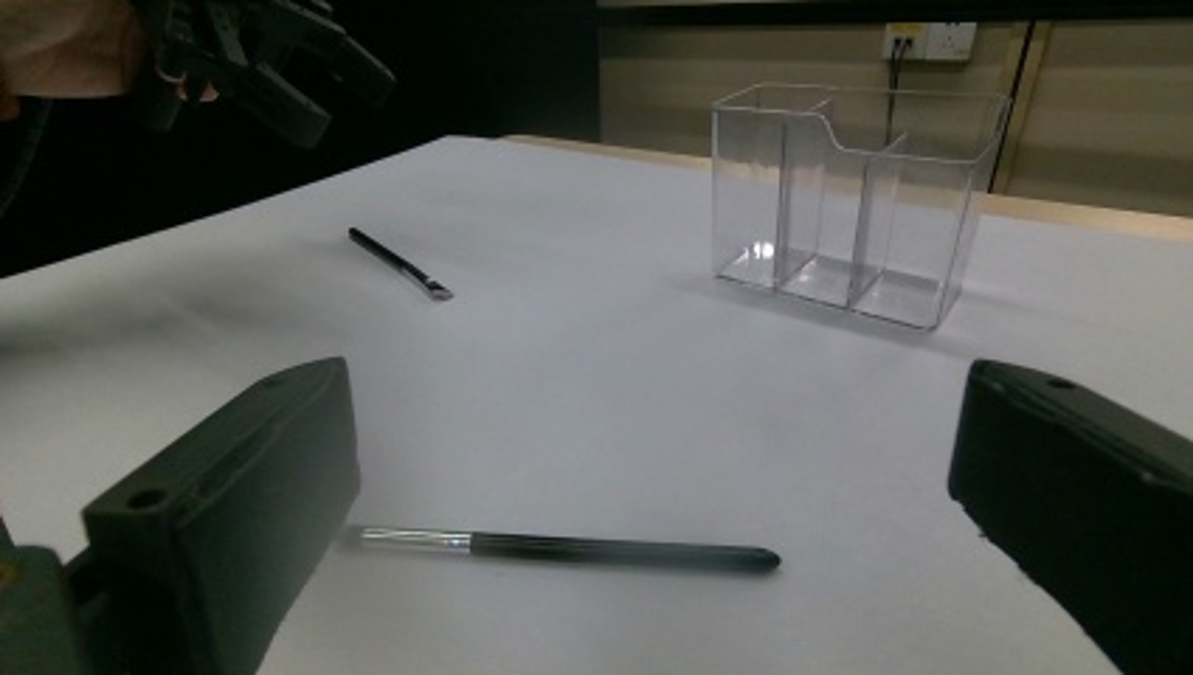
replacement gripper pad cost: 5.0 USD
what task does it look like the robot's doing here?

It looks like it's about to pick up the brushes, probably to put them in the clear holder.

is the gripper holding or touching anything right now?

No, the jaws are open and nothing is held between them.

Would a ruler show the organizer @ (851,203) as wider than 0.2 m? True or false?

false

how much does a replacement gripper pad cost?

A replacement gripper pad costs 5.0 USD.

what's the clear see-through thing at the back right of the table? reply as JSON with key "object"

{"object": "clear plastic organizer with three compartments"}

